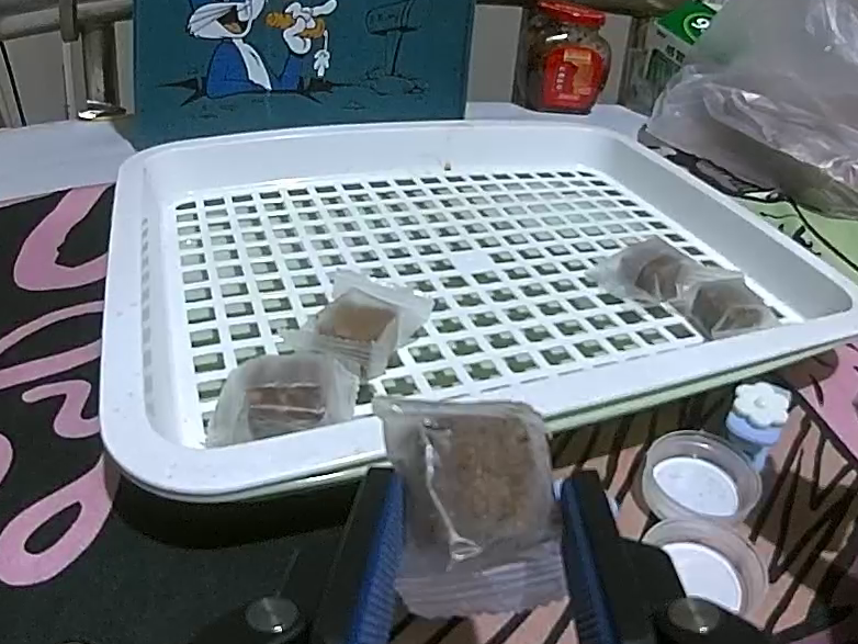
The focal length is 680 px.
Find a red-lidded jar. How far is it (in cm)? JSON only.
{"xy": [561, 68], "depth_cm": 58.3}
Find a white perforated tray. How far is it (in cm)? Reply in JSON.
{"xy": [488, 217], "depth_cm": 35.6}
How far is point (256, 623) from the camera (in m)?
0.076
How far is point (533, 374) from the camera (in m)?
0.247
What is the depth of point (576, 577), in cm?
9.7
